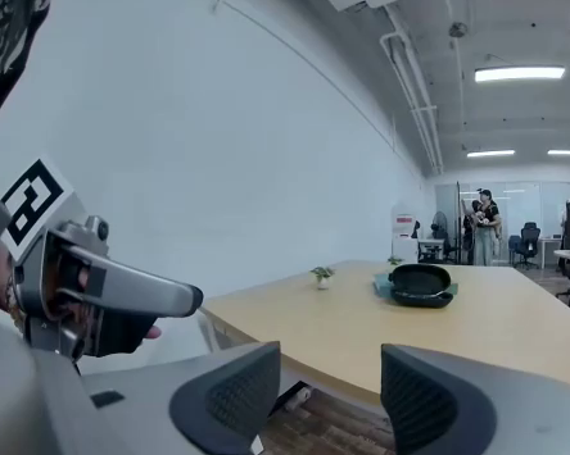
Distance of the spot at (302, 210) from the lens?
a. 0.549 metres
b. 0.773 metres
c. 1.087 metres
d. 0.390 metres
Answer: c.
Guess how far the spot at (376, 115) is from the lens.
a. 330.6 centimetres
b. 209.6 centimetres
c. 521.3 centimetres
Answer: b.
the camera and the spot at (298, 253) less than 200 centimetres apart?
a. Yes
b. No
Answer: a.
